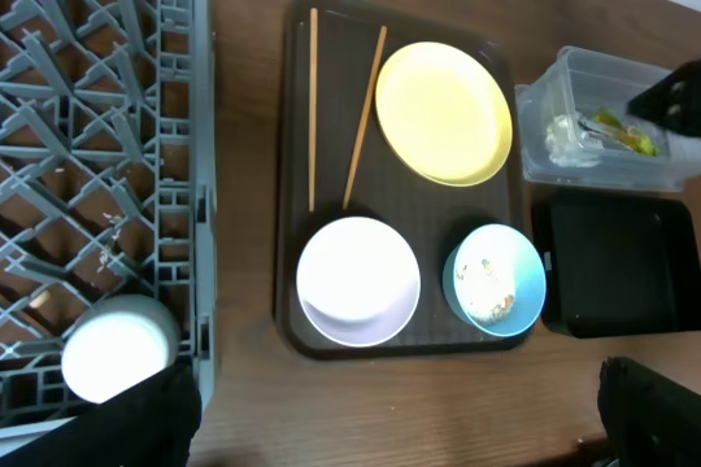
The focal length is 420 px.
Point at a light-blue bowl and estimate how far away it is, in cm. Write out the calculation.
Location: (495, 244)
Edges: (459, 244), (536, 320)
Apparent size = √((536 - 459)² + (320 - 244)²) = 108 px
Real size ≈ 11.9 cm
Distance = focal length × real size / apparent size = 420 × 11.9 / 108 = 46.3 cm
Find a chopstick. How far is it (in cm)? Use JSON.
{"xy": [382, 36], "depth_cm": 50.7}
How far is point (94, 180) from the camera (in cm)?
35.3
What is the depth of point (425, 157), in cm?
49.7
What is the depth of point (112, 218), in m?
0.360
